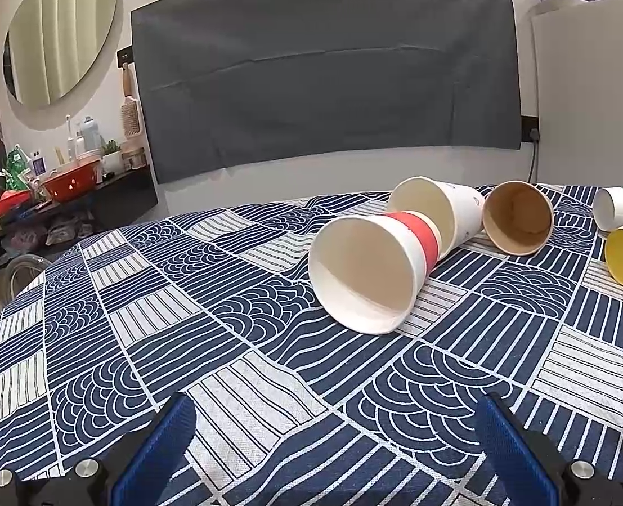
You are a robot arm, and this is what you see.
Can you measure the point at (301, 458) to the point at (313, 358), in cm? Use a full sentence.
The point at (313, 358) lies at a distance from the point at (301, 458) of about 7.0 centimeters.
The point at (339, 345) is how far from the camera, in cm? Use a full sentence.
From the viewpoint of this photo, the point at (339, 345) is 20.8 centimeters away.
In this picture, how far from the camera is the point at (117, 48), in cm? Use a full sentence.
The depth of the point at (117, 48) is 85.4 centimeters.
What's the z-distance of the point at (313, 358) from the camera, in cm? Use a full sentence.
The scene depth at the point at (313, 358) is 19.9 centimeters.
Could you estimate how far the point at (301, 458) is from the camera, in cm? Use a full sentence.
Relative to the camera, the point at (301, 458) sits at a depth of 13.6 centimeters.
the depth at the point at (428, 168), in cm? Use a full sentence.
The distance from the camera to the point at (428, 168) is 98.9 centimeters.
